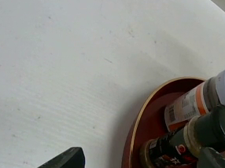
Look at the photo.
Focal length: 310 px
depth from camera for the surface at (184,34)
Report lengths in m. 0.481m
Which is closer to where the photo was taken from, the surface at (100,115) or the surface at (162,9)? the surface at (100,115)
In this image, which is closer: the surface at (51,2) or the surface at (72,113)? the surface at (72,113)
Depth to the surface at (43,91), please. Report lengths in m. 0.289m
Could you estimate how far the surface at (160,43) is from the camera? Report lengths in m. 0.431m
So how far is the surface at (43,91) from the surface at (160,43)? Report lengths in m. 0.202m
